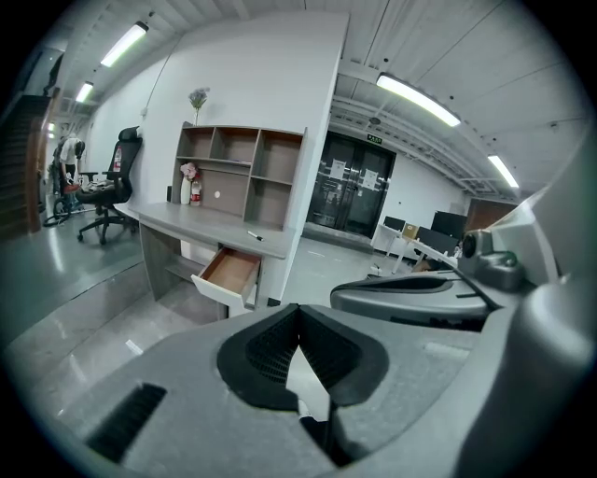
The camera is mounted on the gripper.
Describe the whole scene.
A gray desk with a shelf unit stands against a white wall, with its drawer pulled open and a few items on it. A black swivel chair is to the left, and dark double doors and tables with monitors are in the background to the right. Parts of a gray and black gripper fill the foreground.
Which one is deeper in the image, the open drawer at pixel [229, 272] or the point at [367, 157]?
The point at [367, 157].
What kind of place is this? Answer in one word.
Office
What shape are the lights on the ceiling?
They are long, narrow strips.
